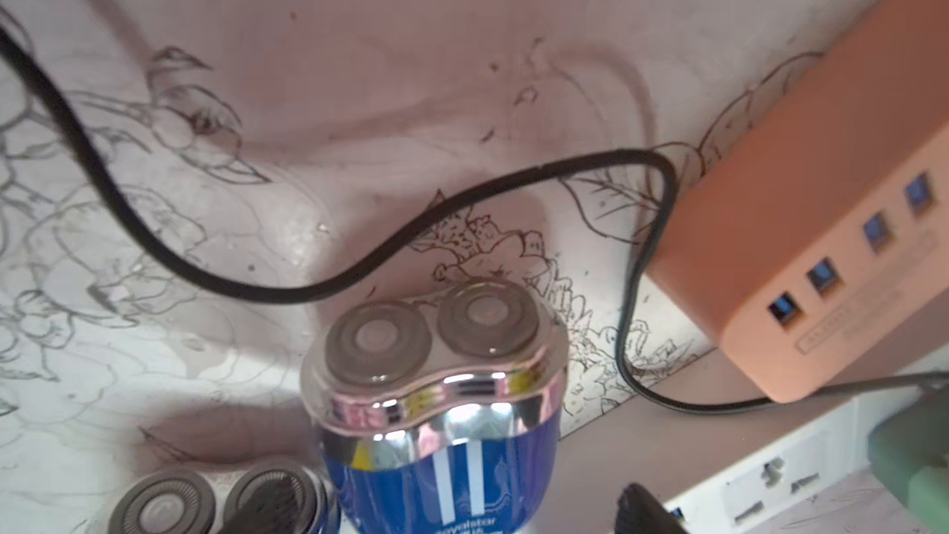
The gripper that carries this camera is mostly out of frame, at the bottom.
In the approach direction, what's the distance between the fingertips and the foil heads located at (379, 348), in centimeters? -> Approx. 1.0 cm.
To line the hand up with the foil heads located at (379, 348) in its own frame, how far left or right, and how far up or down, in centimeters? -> The sideways and vertical offset from the gripper's axis to the foil heads located at (379, 348) is 1.6 cm to the left and 3.2 cm up.
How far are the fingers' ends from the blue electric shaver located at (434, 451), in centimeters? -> Around 1.4 cm to the blue electric shaver located at (434, 451).
